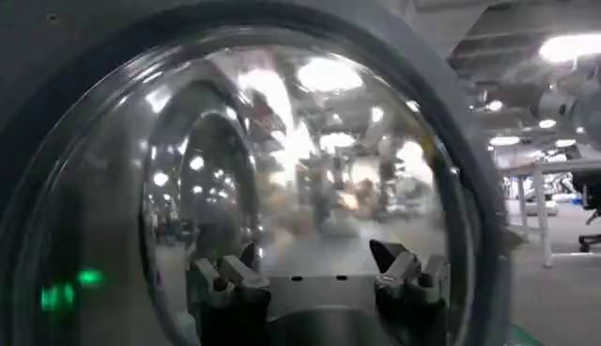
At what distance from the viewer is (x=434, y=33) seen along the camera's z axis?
5.175 meters
